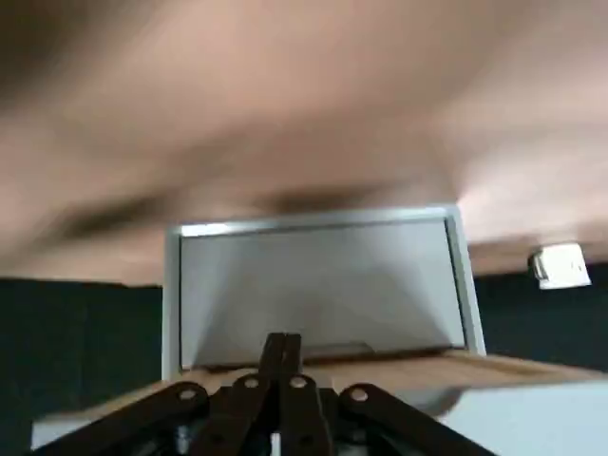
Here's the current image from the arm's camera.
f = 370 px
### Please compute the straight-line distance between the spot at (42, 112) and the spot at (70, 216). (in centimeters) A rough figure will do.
20 centimetres

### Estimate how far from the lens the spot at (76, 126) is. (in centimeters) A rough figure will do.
22 centimetres

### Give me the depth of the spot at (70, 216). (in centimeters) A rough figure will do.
37 centimetres

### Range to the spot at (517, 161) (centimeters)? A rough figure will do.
32 centimetres

